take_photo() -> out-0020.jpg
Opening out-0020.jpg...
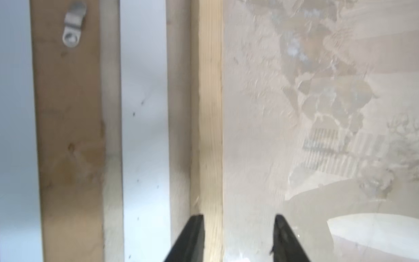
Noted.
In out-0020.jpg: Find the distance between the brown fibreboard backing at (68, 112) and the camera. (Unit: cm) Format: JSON {"estimate_cm": 12.6}
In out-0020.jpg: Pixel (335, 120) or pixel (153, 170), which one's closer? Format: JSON {"estimate": "pixel (153, 170)"}
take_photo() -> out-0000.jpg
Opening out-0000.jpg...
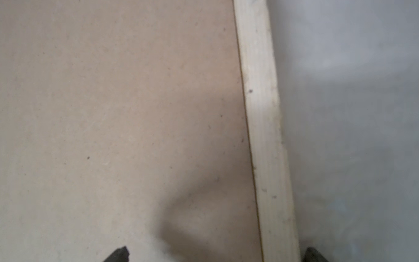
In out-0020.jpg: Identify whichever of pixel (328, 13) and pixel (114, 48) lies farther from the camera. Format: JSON {"estimate": "pixel (328, 13)"}
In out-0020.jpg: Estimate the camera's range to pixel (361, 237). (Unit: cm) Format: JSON {"estimate_cm": 19.3}
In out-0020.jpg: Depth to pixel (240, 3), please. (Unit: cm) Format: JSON {"estimate_cm": 15.0}
